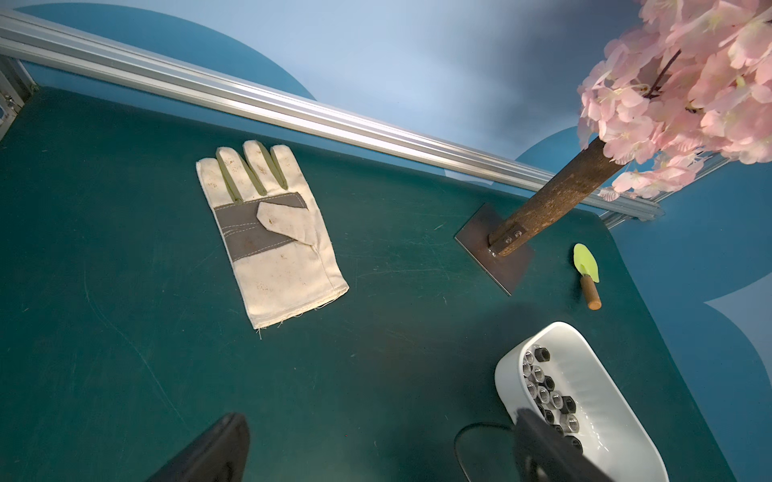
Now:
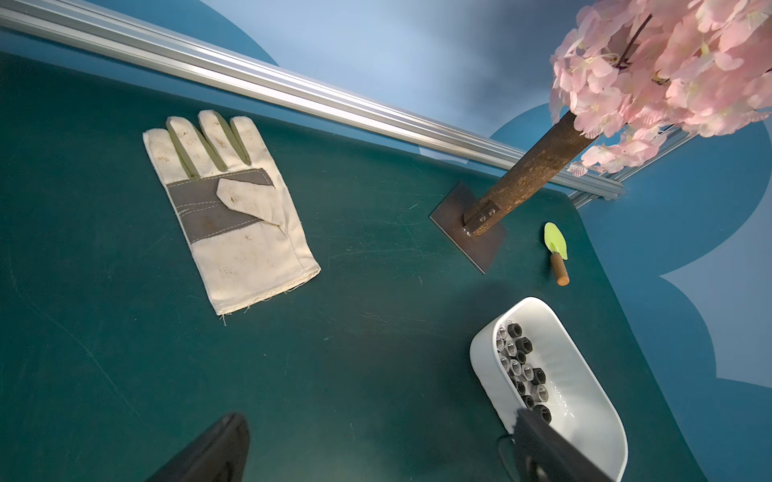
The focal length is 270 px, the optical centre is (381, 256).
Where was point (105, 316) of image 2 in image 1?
[159, 326]
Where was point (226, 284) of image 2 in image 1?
[263, 300]
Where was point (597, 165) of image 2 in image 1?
[630, 191]
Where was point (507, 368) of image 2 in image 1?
[534, 394]
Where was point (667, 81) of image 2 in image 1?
[702, 110]
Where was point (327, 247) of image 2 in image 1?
[355, 266]
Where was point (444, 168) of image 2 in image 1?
[469, 189]
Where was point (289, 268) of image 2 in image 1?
[319, 286]
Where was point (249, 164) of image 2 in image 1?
[285, 188]
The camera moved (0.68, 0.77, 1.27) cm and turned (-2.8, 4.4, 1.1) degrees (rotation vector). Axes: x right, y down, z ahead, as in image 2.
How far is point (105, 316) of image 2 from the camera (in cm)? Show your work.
Match in image 1: (159, 326)
Lens distortion: small
Without the rotation = (159, 326) rotated by (2.8, -4.4, -1.1) degrees = (126, 321)
Disparity in x = 126 − 105 = 21 px
Pixels from centre = 126 − 381 = -255 px
Depth = (focal length × move right − pixels from centre × move ahead) ÷ disparity = (270 × 0.68 − (-255) × 1.27) ÷ 21 = (183.6 − (-323.85)) ÷ 21 = 507.45 ÷ 21 = 24.2 cm
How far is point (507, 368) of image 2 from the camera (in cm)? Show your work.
Match in image 1: (534, 394)
Lens distortion: small, but non-square pixels can throw off triangulation
Depth ≈ 40.7 cm
